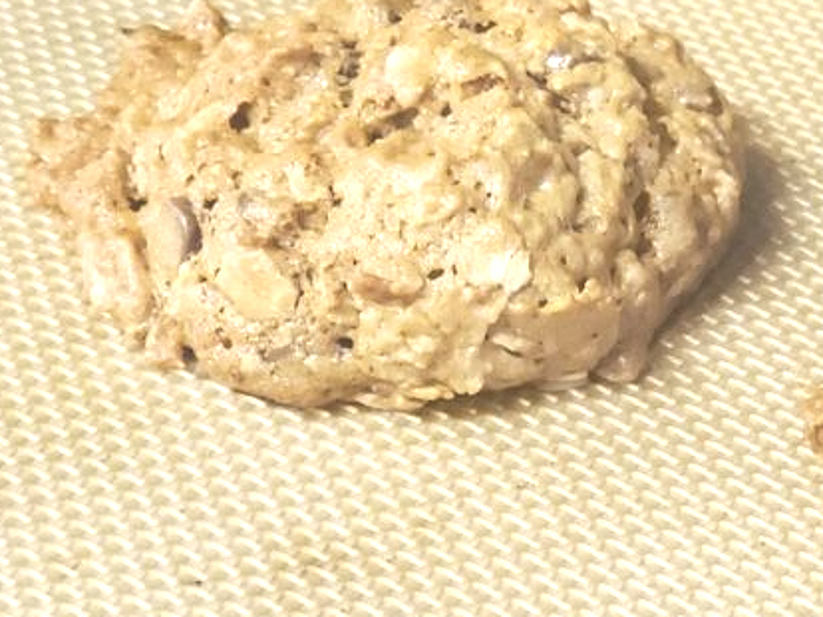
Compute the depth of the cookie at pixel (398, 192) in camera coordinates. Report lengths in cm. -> 33.0 centimetres
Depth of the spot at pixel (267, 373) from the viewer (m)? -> 0.333 metres
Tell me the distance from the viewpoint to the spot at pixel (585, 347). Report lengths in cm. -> 33.5 centimetres
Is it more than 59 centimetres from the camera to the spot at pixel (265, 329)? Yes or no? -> no
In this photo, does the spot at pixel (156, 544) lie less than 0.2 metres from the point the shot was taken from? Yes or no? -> no
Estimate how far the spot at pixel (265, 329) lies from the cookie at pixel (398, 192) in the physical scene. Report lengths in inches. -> 0.7 inches
